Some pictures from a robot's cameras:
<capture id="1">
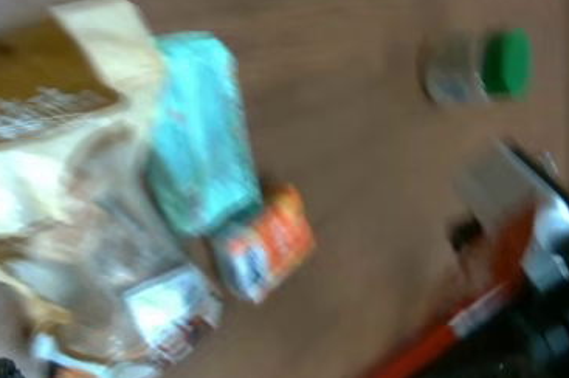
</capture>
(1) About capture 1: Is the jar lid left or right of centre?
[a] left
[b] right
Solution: [b] right
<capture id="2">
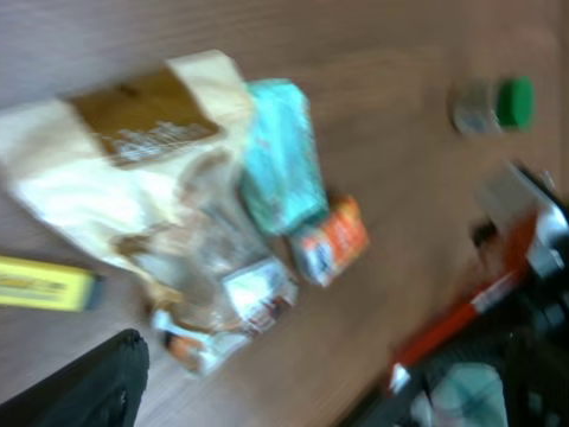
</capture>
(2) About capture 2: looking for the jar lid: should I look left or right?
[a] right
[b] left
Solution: [a] right
